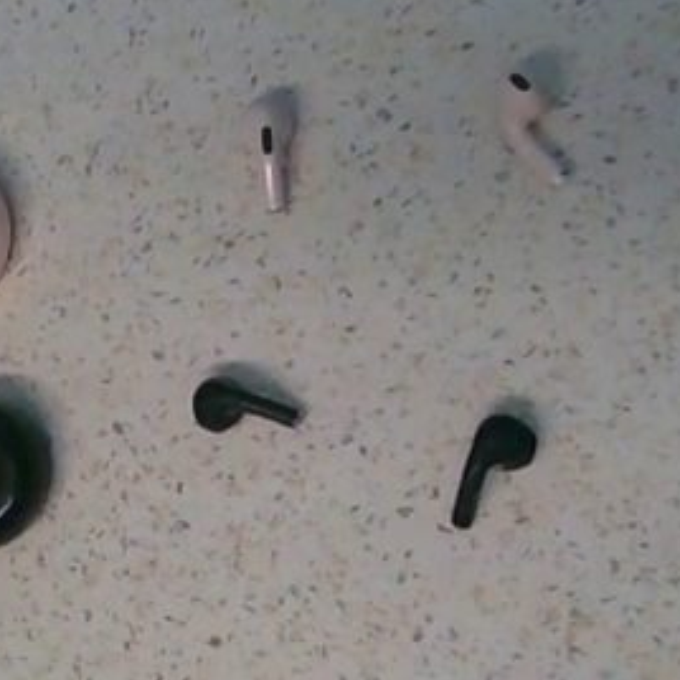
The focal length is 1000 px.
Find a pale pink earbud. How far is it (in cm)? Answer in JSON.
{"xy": [523, 105], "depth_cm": 25.6}
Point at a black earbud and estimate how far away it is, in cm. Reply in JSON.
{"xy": [501, 442], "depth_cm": 25.7}
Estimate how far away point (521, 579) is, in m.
0.26
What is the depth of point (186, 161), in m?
0.31
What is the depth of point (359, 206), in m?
0.29
